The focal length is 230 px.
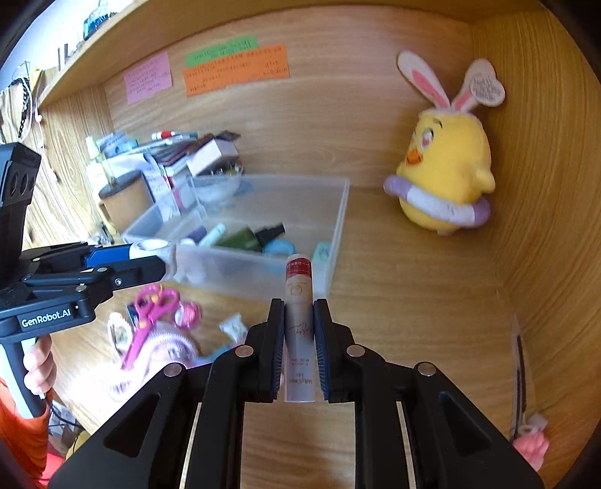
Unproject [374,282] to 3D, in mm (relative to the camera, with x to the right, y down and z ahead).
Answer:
(87, 36, 247)

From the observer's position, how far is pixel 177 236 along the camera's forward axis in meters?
0.33

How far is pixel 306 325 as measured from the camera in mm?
107

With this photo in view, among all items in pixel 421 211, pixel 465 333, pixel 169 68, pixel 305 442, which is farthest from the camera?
pixel 169 68

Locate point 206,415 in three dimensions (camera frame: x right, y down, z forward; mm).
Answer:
(-23, 42, 45)

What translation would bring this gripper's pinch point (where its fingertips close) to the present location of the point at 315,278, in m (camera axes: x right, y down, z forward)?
(0.014, -0.014, 0.056)

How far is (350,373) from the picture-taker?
0.226 feet

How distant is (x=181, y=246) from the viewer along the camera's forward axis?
0.675 feet

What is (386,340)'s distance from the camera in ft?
0.63

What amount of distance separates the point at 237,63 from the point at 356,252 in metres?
0.37

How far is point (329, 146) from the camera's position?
0.38 metres

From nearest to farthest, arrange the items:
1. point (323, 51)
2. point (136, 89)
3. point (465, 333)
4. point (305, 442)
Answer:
1. point (305, 442)
2. point (465, 333)
3. point (323, 51)
4. point (136, 89)

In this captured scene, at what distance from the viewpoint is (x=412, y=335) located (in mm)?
191

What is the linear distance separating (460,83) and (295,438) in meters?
0.50

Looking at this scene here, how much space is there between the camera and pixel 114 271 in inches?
4.37

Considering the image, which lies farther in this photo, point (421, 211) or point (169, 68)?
point (169, 68)

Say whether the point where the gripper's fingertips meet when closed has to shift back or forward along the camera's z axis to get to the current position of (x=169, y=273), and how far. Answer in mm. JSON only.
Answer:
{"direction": "forward", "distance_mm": 26}

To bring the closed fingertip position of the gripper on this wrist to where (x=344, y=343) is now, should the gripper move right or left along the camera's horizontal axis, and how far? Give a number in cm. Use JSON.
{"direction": "right", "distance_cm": 1.7}

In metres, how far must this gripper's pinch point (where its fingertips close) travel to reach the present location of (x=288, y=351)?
0.03

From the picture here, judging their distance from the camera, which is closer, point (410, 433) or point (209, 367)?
point (410, 433)

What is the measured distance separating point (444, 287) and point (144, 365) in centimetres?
32.2

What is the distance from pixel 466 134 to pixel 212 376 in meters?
0.32

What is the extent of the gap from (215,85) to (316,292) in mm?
403

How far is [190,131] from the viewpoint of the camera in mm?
399

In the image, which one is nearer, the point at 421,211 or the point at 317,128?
the point at 421,211

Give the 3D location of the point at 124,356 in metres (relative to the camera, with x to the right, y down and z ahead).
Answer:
(-0.169, 0.105, 0.165)

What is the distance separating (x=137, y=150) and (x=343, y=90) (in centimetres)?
38.8
